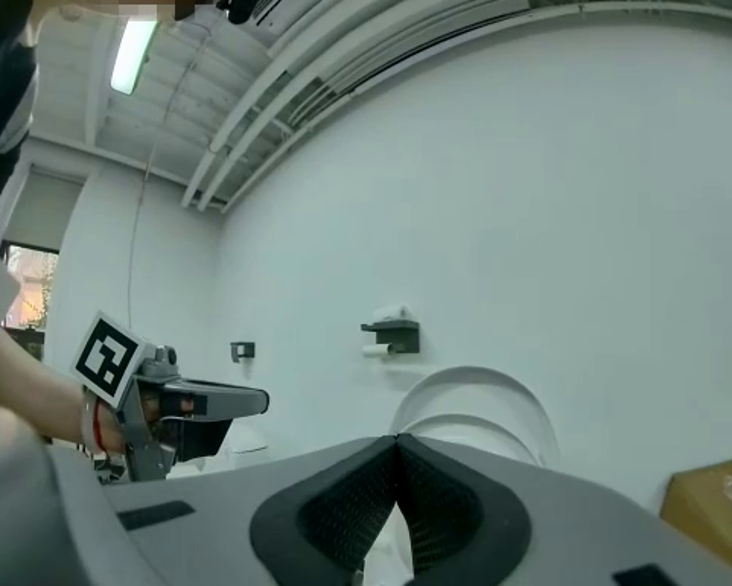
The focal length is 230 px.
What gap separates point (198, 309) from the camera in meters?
2.050

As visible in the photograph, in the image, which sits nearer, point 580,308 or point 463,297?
point 580,308

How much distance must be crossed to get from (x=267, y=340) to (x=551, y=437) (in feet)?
4.436

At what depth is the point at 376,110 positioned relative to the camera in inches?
44.39

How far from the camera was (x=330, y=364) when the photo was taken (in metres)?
0.919

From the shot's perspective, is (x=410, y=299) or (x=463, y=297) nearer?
(x=463, y=297)

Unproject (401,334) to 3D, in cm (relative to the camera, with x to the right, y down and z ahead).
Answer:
(11.1, 13.0, 71.7)

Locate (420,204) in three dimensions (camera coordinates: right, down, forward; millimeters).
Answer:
(192, -324, 805)

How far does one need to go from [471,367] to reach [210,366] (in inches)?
91.32

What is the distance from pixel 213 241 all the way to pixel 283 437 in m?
2.173

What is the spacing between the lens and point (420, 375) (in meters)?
0.666

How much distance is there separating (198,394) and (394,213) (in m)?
0.844

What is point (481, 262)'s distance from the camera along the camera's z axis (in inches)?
24.53

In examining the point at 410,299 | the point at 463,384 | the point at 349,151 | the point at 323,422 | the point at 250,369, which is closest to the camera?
the point at 463,384

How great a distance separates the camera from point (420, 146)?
86.7 centimetres

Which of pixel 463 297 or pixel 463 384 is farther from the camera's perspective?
pixel 463 297

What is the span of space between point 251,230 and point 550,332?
1967 millimetres

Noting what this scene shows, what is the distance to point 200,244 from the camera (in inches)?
85.66

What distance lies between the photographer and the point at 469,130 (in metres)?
0.742

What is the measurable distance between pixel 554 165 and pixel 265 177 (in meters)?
2.032

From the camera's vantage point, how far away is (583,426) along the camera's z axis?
351 mm

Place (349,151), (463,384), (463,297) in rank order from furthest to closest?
(349,151), (463,297), (463,384)

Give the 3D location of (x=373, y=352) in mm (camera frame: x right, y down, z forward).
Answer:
(21, 180, 683)
